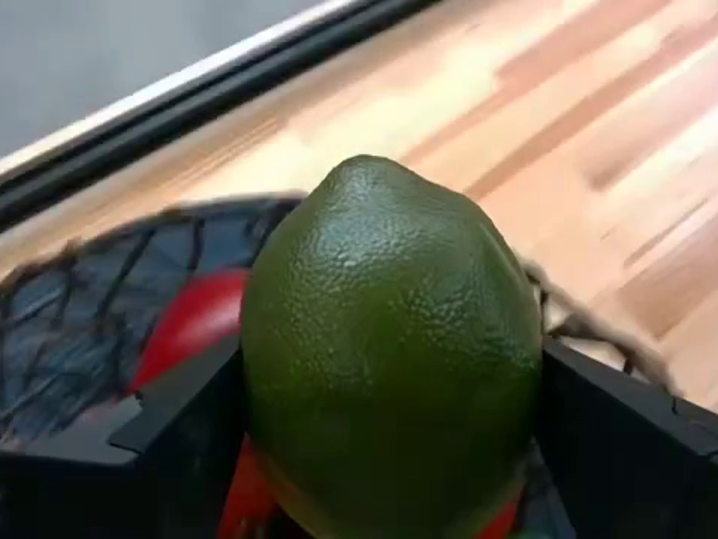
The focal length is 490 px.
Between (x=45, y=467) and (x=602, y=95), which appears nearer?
(x=45, y=467)

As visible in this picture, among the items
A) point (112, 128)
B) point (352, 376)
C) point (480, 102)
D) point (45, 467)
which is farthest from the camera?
point (480, 102)

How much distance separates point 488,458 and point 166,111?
0.929 ft

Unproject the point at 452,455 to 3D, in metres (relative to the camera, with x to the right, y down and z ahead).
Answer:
(0.017, 0.034, 0.089)

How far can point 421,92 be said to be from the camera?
33.3 centimetres

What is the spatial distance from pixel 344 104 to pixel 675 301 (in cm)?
24.5

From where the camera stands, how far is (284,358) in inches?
3.54

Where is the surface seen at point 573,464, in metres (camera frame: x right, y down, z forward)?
(0.038, 0.035, 0.086)

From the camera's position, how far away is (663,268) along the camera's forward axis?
30.8 centimetres

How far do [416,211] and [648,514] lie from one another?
0.203 ft

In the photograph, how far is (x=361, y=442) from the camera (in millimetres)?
88

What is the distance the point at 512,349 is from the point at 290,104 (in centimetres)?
26.8

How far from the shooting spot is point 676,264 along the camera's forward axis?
0.31 meters

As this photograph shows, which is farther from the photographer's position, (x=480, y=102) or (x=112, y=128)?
(x=480, y=102)

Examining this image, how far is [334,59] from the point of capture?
33.3 cm

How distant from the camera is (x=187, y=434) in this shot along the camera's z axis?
0.07 m

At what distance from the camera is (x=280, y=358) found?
0.09 meters

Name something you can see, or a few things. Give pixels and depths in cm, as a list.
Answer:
- green avocado (391, 352): 8.5 cm
